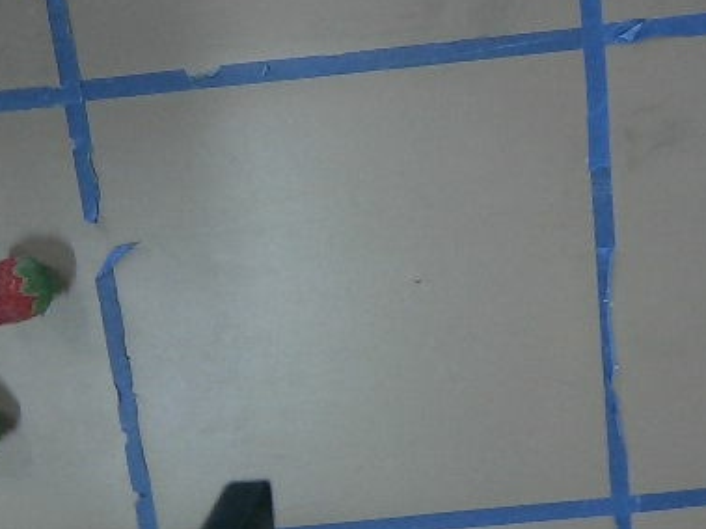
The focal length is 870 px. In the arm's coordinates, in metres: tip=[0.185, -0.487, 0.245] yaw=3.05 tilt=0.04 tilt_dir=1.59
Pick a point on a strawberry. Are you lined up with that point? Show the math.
Strawberry: at (13, 293)
Spot straight below the gripper: (494, 229)
Gap right in the image ≈ -0.220 m
Gap up in the image ≈ -0.018 m
Image right, in the arm's axes = (cos(yaw), sin(yaw)) = (cos(3.05), sin(3.05)) = (-0.996, 0.091)
Image up, in the arm's axes = (-sin(yaw), cos(yaw)) = (-0.091, -0.996)
Move = gap right × image right + gap up × image up = -0.220 × (-0.996, 0.091) + (-0.018) × (-0.091, -0.996) = (0.221, -0.002) m
New position = tip + move = (0.185, -0.487) + (0.221, -0.002) = (0.406, -0.489) m
Length of the move = √(0.221² + (-0.002)²) = 0.221 m
Lined up (within 0.02 m)? 0.221 ≥ 0.02, so no
